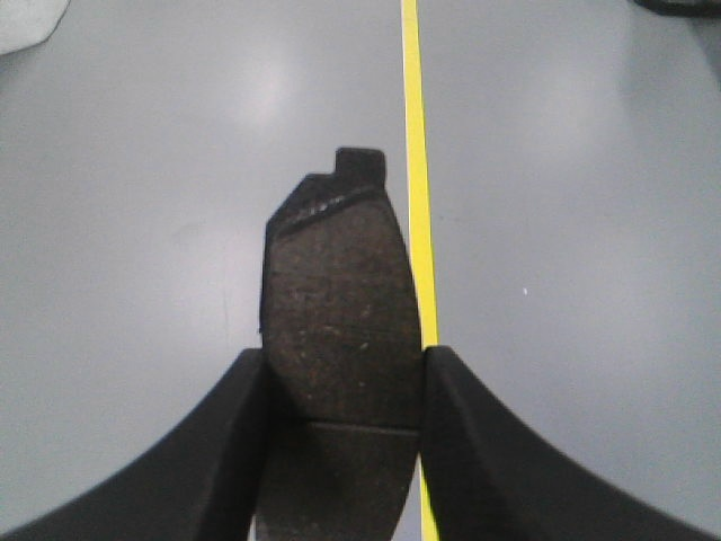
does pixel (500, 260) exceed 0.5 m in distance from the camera yes
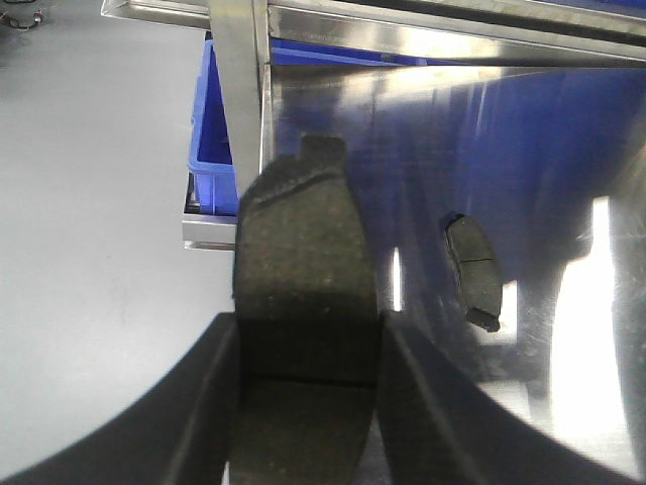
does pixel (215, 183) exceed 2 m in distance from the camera no
